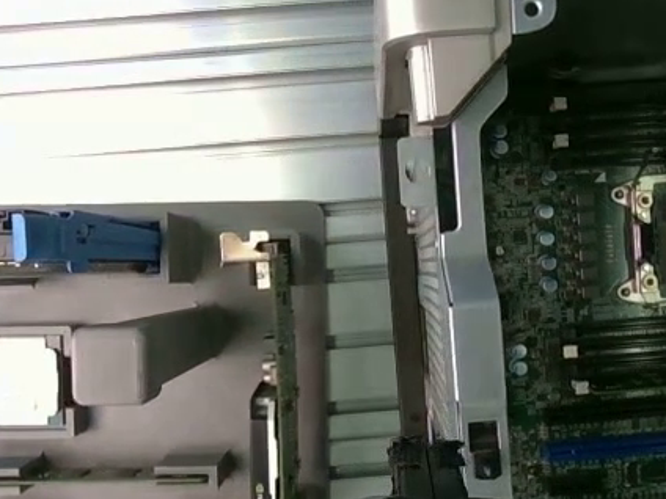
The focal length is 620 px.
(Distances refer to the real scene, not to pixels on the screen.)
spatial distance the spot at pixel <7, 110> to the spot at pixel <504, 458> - 35.4 centimeters
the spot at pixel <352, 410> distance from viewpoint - 37.1 centimeters
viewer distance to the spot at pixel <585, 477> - 33.8 centimeters
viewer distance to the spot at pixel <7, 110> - 39.3 centimeters
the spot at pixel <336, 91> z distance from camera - 37.4 centimeters
